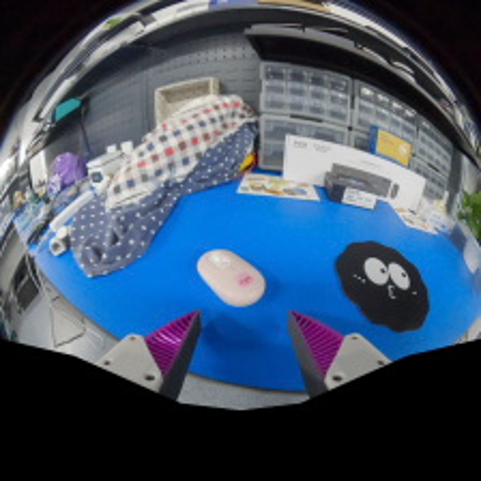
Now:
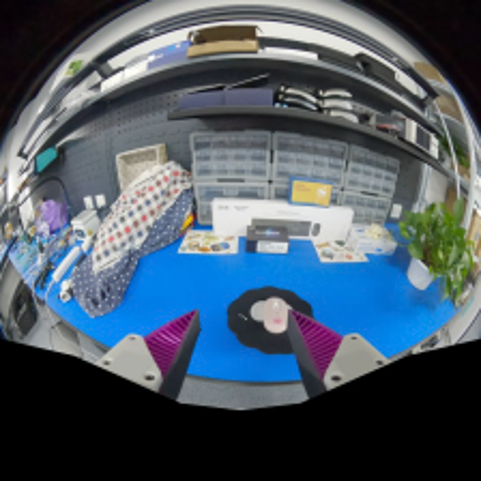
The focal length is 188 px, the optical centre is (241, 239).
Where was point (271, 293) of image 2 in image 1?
[377, 249]
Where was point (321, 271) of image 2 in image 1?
[409, 235]
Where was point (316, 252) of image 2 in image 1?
[398, 215]
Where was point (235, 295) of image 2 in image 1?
[336, 248]
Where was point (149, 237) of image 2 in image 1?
[197, 168]
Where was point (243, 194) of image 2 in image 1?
[320, 136]
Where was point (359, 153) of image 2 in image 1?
[426, 124]
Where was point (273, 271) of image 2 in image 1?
[368, 226]
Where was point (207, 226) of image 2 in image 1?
[271, 171]
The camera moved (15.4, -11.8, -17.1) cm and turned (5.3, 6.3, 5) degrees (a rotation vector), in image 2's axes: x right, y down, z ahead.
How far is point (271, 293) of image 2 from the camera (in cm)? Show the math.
Match in image 1: (377, 249)
Lens distortion: too large to triangulate
Depth by eye ≈ 49.4 cm
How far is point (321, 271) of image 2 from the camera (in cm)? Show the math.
Match in image 1: (409, 235)
Lens distortion: too large to triangulate
Depth by eye ≈ 56.2 cm
